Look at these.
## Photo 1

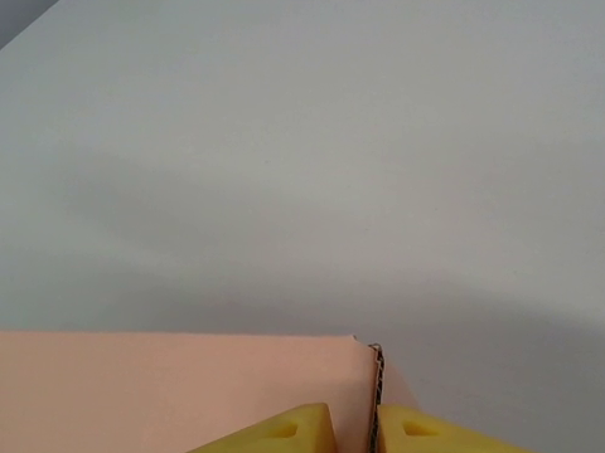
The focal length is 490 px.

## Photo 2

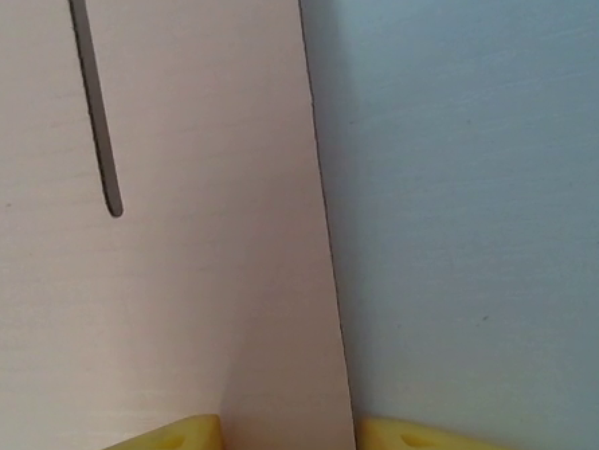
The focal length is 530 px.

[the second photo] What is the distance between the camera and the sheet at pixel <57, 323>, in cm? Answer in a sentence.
The scene depth at the sheet at pixel <57, 323> is 9.9 cm.

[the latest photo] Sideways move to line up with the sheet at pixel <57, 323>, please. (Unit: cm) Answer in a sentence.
Relative to the jaws, the side-to-side position of the sheet at pixel <57, 323> is 4.5 cm left.

